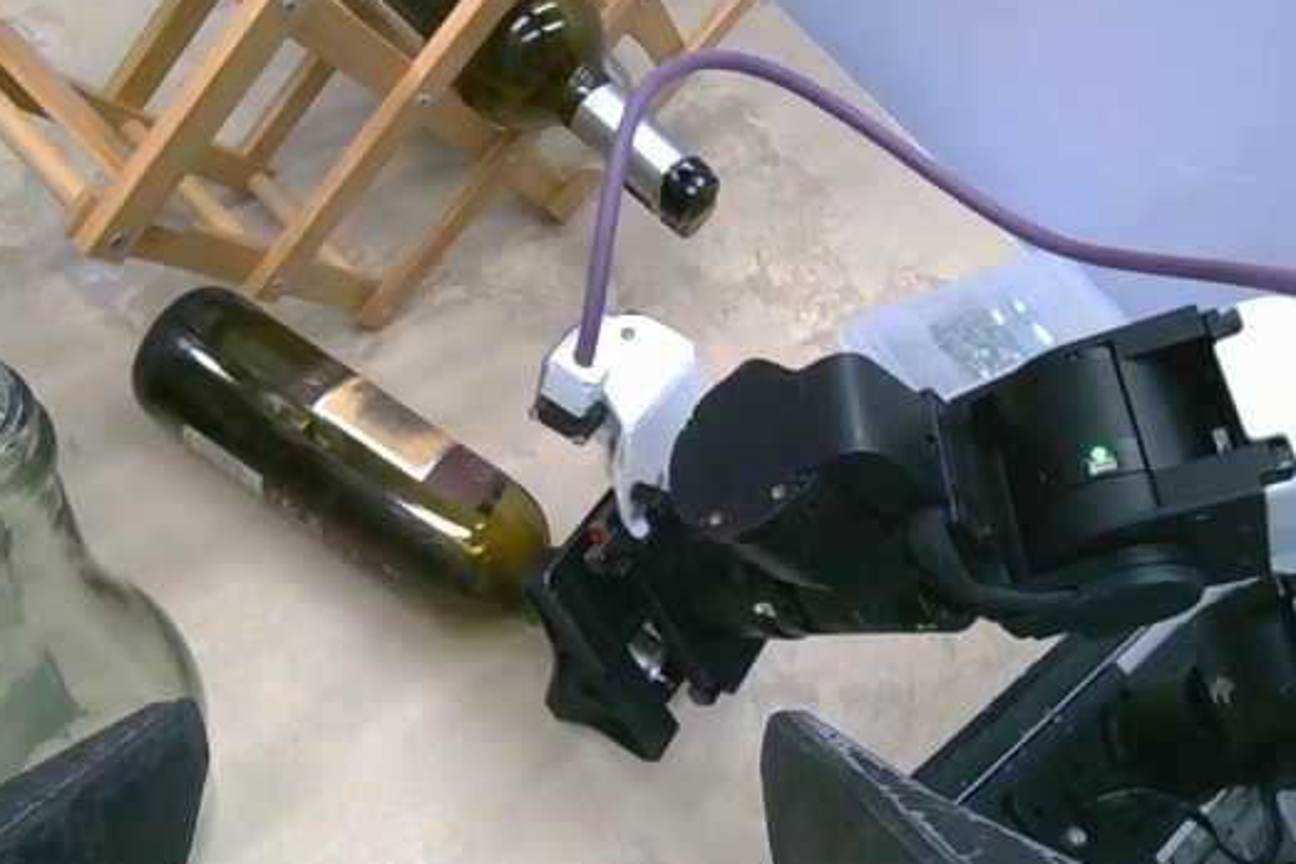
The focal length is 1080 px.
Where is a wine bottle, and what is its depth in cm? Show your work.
Location: (415, 507)
Opposite edges: (299, 523), (386, 393)
Size in the image = sqrt((386 - 299)^2 + (523 - 393)^2) = 156 px
Actual size: about 7.1 cm
Distance from the camera = focal length * actual size / size in the image = 1080 * 7.1 / 156 = 49.2 cm
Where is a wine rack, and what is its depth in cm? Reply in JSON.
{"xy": [145, 209], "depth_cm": 39.3}
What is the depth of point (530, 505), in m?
0.488
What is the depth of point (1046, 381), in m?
0.304
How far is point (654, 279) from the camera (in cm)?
66.7
